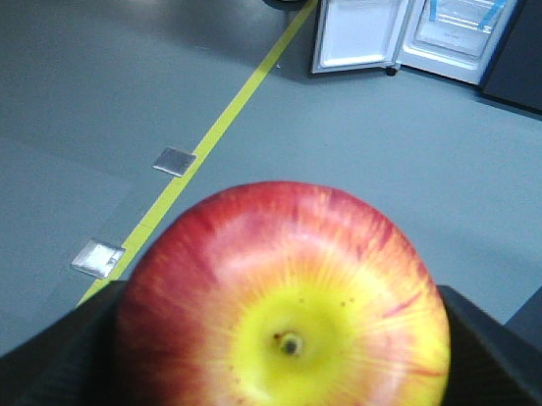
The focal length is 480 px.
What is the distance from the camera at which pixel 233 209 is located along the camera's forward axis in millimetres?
108

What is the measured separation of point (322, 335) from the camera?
0.320 ft

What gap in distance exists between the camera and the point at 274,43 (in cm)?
227.4

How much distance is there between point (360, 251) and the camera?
10.3 centimetres

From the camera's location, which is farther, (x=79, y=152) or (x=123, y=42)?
(x=123, y=42)

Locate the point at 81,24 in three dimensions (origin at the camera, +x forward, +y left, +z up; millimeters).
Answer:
(2315, 891, 847)

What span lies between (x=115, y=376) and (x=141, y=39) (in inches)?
92.78

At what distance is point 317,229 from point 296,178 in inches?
65.13

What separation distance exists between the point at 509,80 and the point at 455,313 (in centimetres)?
215.5

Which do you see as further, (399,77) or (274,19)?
(274,19)

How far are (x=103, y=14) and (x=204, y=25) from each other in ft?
1.630

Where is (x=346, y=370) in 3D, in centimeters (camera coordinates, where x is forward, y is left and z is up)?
(9.5, -1.5, -3.3)

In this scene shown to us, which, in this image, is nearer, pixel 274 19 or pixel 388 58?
pixel 388 58

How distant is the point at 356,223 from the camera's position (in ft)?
0.349

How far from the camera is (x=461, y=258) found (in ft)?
5.082

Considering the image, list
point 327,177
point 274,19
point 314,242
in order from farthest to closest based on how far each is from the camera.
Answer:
point 274,19, point 327,177, point 314,242

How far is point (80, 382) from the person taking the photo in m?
0.093

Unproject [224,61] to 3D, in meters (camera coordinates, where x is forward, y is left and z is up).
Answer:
(2.169, 0.209, 0.636)

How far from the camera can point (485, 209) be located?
168.6 centimetres

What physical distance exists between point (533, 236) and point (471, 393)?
1.741 m

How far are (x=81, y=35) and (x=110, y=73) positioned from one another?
0.330 metres

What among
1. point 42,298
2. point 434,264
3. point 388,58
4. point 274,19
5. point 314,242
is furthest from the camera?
point 274,19

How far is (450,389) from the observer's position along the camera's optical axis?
0.345 ft
